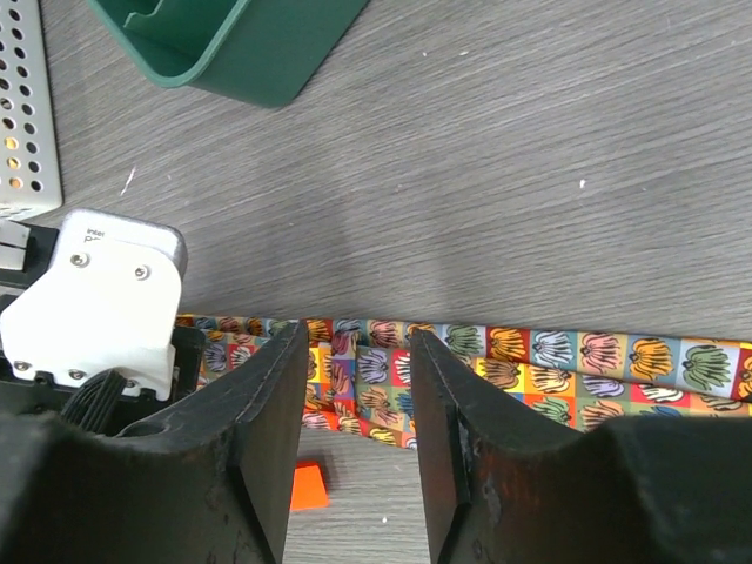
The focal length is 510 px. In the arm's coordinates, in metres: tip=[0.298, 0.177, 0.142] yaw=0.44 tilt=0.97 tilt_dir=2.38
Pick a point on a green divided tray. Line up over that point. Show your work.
Green divided tray: at (243, 49)
Where the gripper would land: (477, 316)
Gap right in the picture ≈ -0.092 m
Gap up in the picture ≈ 0.128 m
Picture right, in the arm's axes = (cos(yaw), sin(yaw)) = (cos(0.44), sin(0.44)) = (0.905, 0.426)
Picture up, in the arm's axes = (-sin(yaw), cos(yaw)) = (-0.426, 0.905)
Move = gap right * picture right + gap up * picture up = -0.092 * (0.905, 0.426) + 0.128 * (-0.426, 0.905) = (-0.138, 0.077) m
Target = tip + move = (0.298, 0.177) + (-0.138, 0.077) = (0.160, 0.254) m
Distance to move = sqrt((-0.138)^2 + 0.077^2) = 0.158 m
Already lined up (within 0.02 m)? 0.158 >= 0.02, so no
